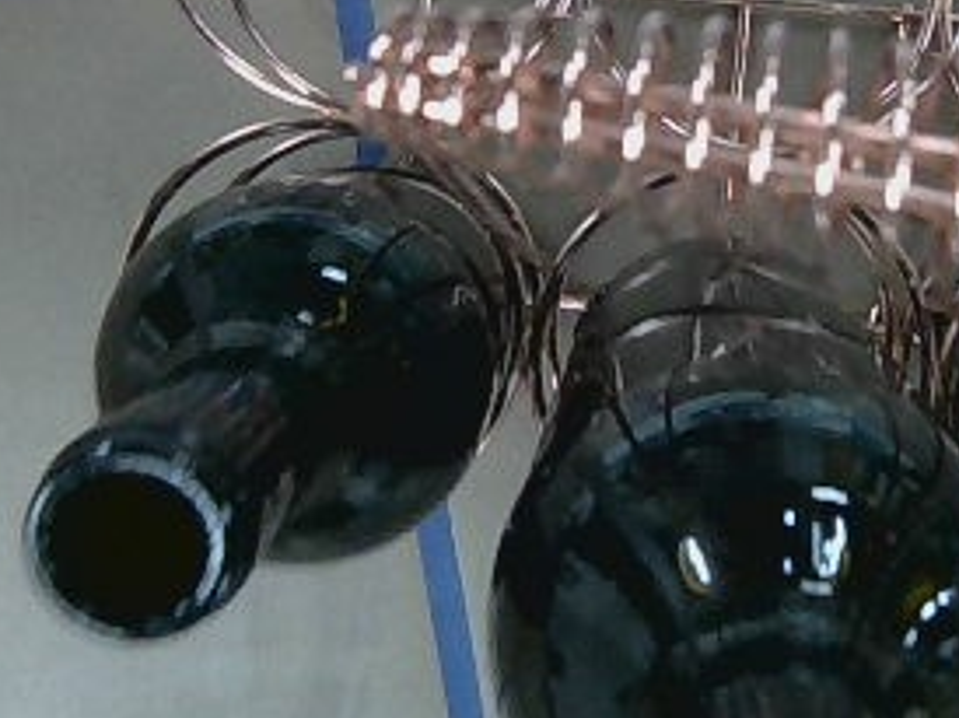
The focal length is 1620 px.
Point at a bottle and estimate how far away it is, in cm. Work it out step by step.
Pixel: (302, 337)
Opposite edges: (182, 218), (328, 556)
Size in pixels = sqrt((328 - 182)^2 + (556 - 218)^2) = 368 px
Real size: about 6.4 cm
Distance from the camera = focal length * real size / size in pixels = 1620 * 6.4 / 368 = 28.2 cm
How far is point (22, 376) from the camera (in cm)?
44.8
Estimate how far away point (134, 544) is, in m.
0.20
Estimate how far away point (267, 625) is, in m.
0.45
